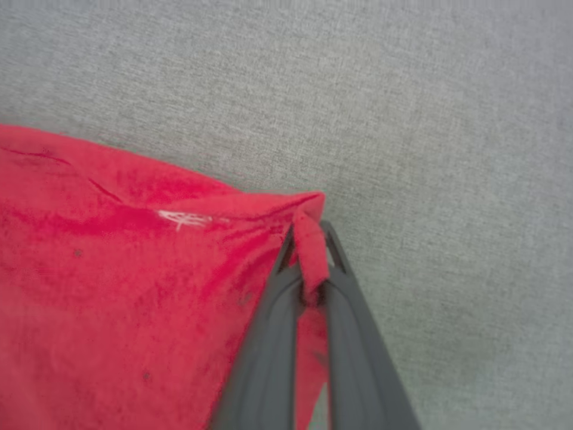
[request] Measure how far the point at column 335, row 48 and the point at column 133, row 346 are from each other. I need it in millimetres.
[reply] about 175mm
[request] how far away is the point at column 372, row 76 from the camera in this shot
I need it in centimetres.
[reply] about 15.4cm
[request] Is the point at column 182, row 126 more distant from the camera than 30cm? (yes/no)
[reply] no
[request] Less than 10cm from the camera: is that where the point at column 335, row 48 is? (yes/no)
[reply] no
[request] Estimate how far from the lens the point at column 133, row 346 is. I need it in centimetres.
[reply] about 12.8cm
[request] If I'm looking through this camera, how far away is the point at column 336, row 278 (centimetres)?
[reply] about 7.5cm
